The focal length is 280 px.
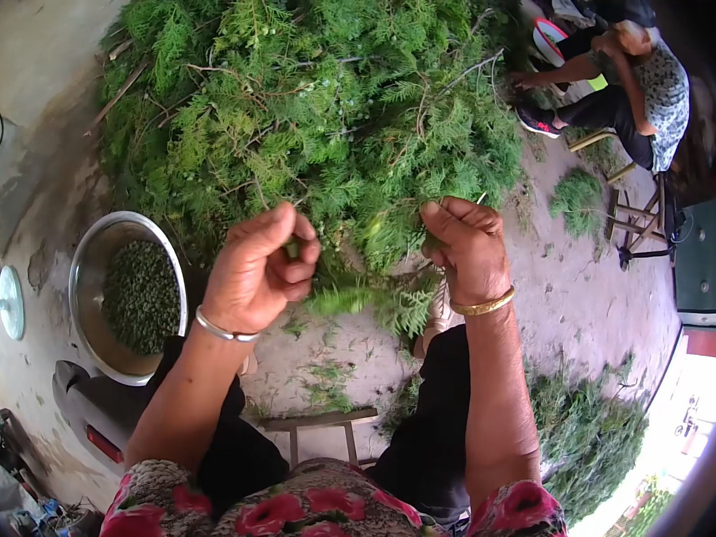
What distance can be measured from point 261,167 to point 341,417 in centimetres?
66.6

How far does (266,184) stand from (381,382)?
1.937ft

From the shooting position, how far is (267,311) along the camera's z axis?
223mm

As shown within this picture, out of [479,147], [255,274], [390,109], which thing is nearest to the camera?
[255,274]

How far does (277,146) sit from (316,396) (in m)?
0.628

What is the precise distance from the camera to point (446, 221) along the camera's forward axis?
0.729 feet

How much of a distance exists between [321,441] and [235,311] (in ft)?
2.096

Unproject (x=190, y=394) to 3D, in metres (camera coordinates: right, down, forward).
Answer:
(-0.144, 0.114, 0.191)

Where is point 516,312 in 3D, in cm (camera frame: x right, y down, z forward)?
(49.5, 13.8, 74.6)

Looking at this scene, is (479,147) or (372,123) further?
(479,147)

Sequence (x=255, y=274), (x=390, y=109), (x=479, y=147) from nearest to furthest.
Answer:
(x=255, y=274) < (x=390, y=109) < (x=479, y=147)

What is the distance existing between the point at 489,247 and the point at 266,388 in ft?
2.230

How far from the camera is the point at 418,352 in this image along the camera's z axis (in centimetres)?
68.0

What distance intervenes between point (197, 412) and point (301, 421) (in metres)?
0.550

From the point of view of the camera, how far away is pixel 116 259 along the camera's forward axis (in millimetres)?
598

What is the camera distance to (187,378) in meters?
0.193

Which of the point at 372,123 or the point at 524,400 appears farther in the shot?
the point at 372,123

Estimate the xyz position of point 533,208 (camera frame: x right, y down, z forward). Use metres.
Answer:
(0.584, -0.189, 0.761)

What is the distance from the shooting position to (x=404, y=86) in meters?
0.430

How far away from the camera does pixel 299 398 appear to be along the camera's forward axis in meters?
0.680

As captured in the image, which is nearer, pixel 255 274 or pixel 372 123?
pixel 255 274

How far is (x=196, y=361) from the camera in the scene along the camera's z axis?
0.647 ft

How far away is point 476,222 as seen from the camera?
0.226 metres
